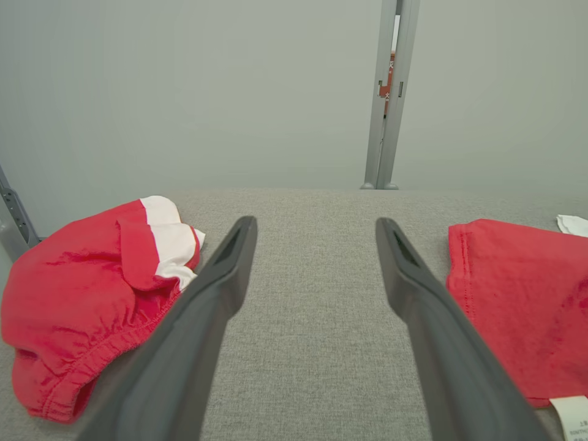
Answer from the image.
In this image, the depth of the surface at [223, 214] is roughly 409 millimeters.
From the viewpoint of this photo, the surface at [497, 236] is 287 millimeters away.
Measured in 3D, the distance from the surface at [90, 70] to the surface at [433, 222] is 785 millimeters.
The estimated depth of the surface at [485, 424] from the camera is 49 millimeters.
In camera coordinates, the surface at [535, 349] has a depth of 200 millimeters.
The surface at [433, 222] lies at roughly 376 millimeters from the camera.
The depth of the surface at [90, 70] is 672 millimeters.
